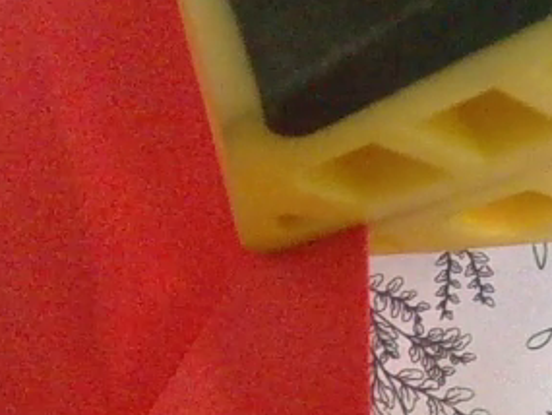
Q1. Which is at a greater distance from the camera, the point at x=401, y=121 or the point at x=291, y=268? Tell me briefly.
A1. the point at x=291, y=268

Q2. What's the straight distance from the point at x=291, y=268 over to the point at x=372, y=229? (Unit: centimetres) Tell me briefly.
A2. approx 1.6cm

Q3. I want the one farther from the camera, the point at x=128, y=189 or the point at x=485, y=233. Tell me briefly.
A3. The point at x=128, y=189 is more distant.

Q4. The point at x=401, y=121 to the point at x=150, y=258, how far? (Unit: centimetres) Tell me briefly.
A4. approx 9.4cm

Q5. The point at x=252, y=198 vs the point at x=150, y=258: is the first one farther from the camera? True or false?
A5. false

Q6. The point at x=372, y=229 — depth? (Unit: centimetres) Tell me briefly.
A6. Maybe 7.8cm.

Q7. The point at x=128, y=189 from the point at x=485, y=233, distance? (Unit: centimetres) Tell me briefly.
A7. They're about 7.9cm apart.

